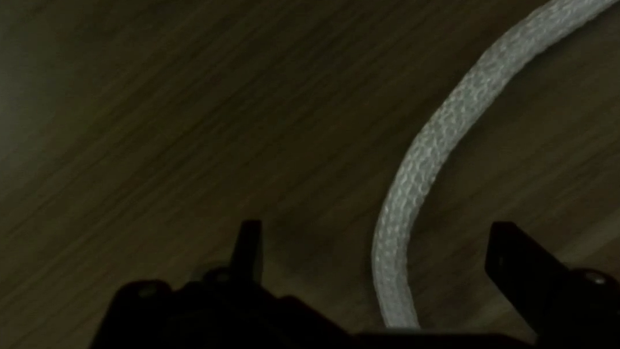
Measured from the camera, pixel (362, 103) is 7 inches away.
The distance between the camera and pixel (136, 3) comes out to 6 inches.
The distance from pixel (447, 247) to pixel (22, 82) is 7 inches.
Between pixel (22, 82) and pixel (447, 247), the more distant from the lens is pixel (447, 247).
The z-distance from the camera to pixel (95, 262) is 7 inches.
Judging by eye, pixel (92, 42) is 6 inches from the camera.
From where the picture was taken, pixel (333, 72) is about 6 inches away.
